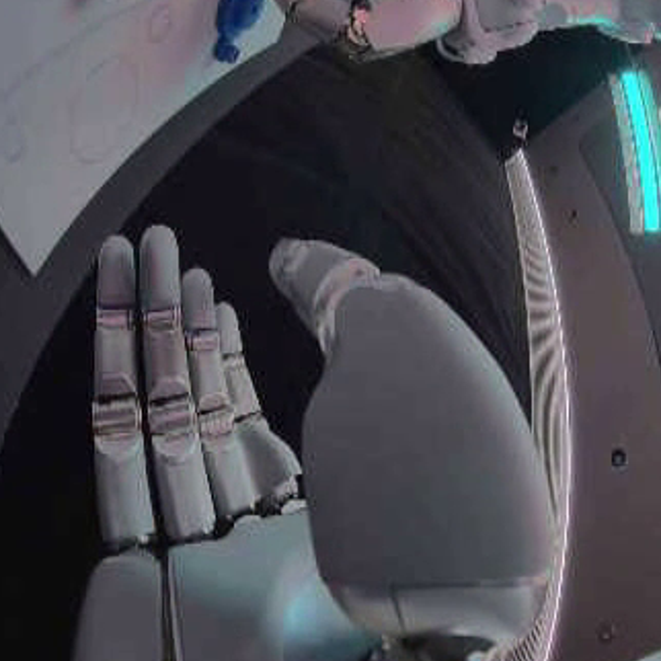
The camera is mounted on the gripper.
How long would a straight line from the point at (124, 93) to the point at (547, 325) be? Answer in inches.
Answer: Approximately 103.9 in.
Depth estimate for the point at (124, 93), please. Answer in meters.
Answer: Approximately 0.135 m.
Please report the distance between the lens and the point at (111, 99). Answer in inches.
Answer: Approximately 5.0 in.
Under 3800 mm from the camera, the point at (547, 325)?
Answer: Yes.
